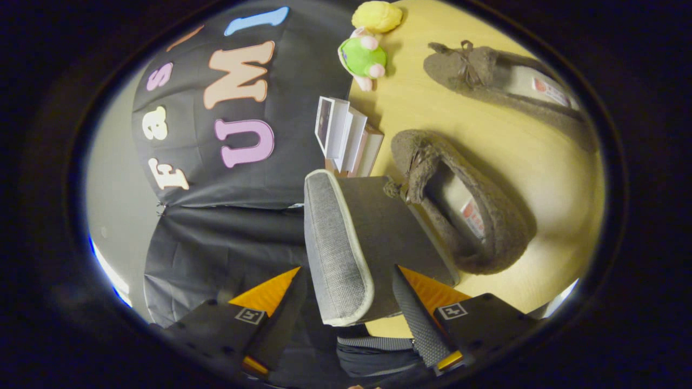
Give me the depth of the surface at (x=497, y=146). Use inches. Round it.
6 in
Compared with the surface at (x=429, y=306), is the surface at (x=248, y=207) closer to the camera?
no
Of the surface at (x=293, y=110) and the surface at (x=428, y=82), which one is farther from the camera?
the surface at (x=293, y=110)
